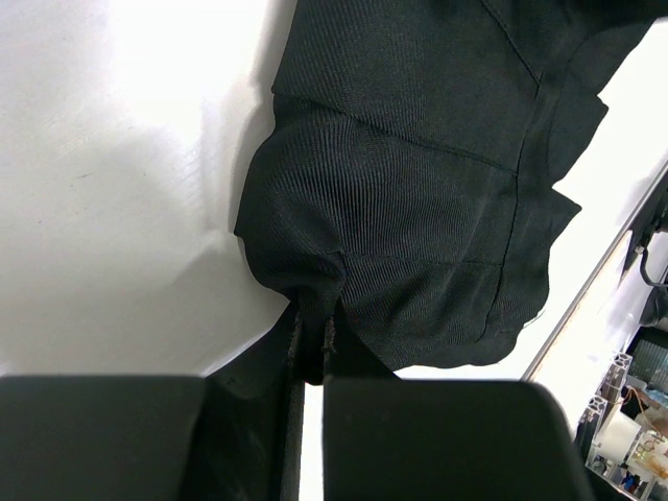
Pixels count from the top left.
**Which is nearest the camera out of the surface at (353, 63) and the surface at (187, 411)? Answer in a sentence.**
The surface at (187, 411) is nearer the lens.

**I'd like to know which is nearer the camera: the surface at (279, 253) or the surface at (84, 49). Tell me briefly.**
The surface at (84, 49), by the look of it.

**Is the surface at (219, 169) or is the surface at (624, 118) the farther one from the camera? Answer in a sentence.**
That would be the surface at (624, 118).

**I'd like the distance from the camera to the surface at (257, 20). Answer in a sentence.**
That's 0.106 meters.

